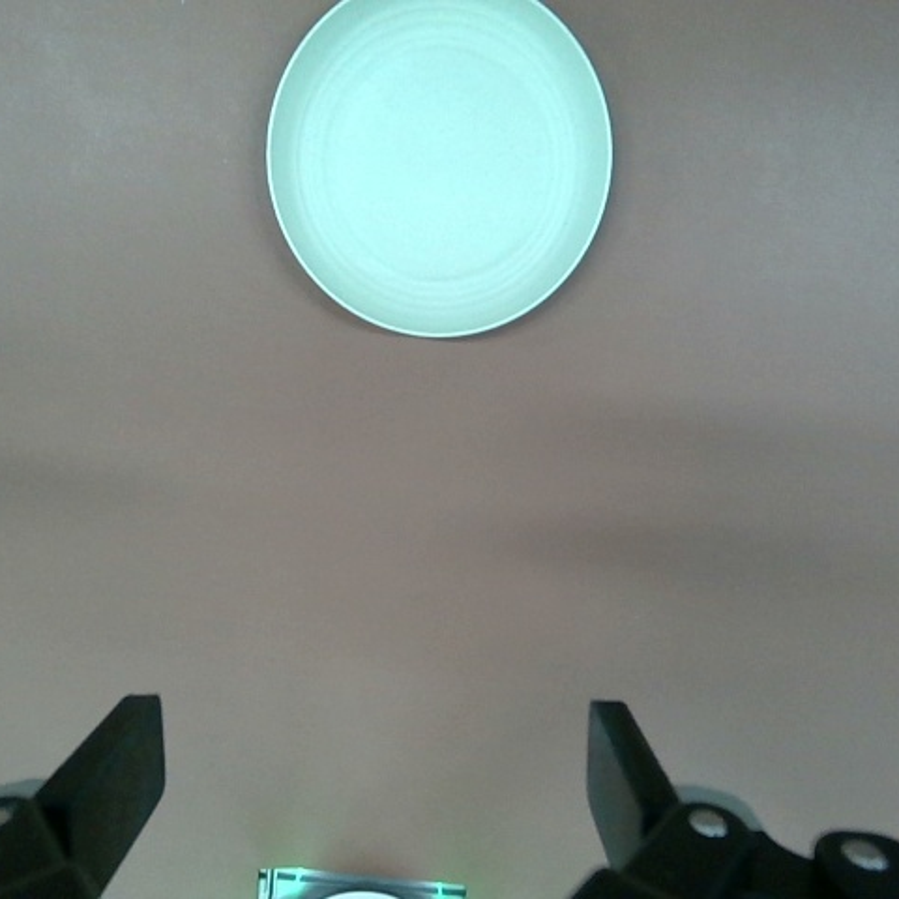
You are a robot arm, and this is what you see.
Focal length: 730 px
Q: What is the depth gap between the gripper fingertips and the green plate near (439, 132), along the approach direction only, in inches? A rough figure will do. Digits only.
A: 14
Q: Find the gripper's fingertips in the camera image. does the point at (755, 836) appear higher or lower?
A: lower
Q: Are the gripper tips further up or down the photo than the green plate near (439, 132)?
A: down
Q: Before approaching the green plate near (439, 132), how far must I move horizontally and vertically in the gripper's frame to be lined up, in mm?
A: 20 to the right; 236 up
